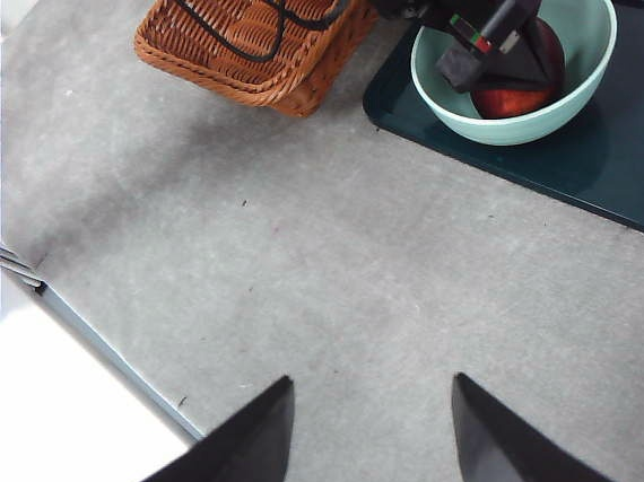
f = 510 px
Find the left/right offset of the teal bowl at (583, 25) relative to the tips of the gripper.
right 0.129 meters

am I lined up on the basket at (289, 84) to within 0.04 meters
True or false?
false

Looking at the wrist feed, should the fingers be moved up or down to point at the teal bowl?
up

Along the approach axis only, how far from the fingertips to the dark tray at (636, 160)?
0.209 meters

Shift needed to aim at the dark tray, excluding any forward motion?
right 0.161 meters, up 0.021 meters

